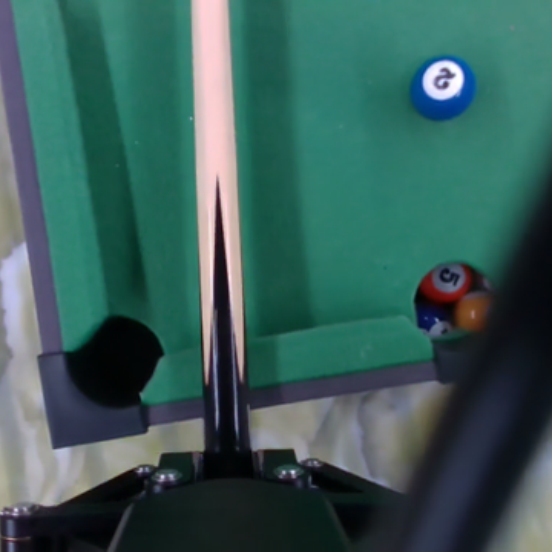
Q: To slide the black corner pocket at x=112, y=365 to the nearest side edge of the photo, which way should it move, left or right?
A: left
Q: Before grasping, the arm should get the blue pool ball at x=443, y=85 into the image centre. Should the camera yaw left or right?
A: right
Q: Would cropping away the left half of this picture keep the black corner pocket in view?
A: no
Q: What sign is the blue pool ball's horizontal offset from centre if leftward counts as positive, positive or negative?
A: negative
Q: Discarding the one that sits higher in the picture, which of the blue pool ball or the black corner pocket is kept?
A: the black corner pocket
